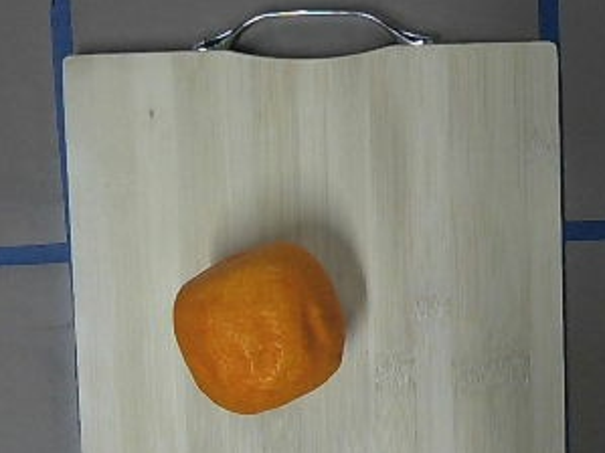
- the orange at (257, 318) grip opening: 2.8 inches
